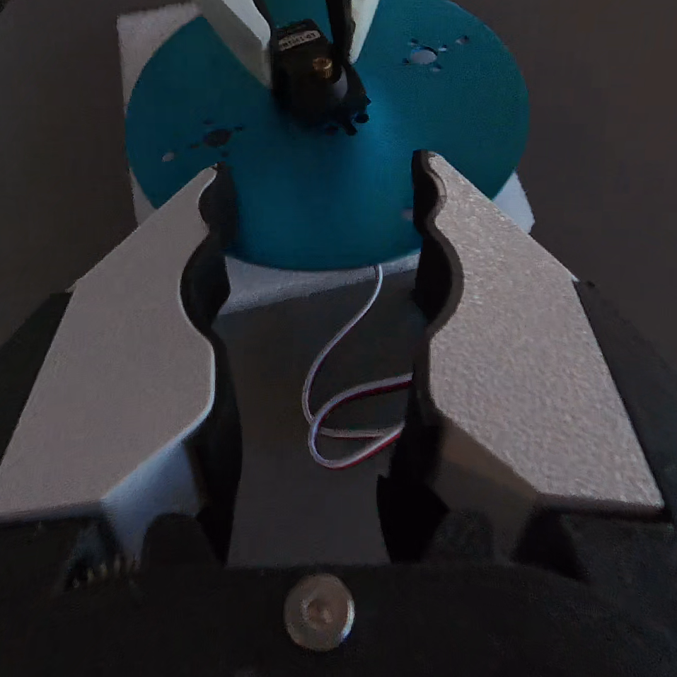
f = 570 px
Q: Please tell me the depth of point (168, 165) as seen from the camera. Report lengths in cm. Answer in a sentence.
A: The z-distance from the camera to point (168, 165) is 15.2 cm.
Q: What's nearer the camera in this picture, the servo at pixel (312, 95) or point (78, 262)? Answer in a sentence.
A: Depth-wise, of the servo at pixel (312, 95) and point (78, 262), the nearer is the servo at pixel (312, 95).
Q: Tell which is farther away: point (130, 636) or point (620, 69). Answer in a sentence.
A: Between point (130, 636) and point (620, 69), the object deeper in the scene is point (620, 69).
Q: does point (395, 128) exceed 10 cm in distance from the camera
A: Yes.
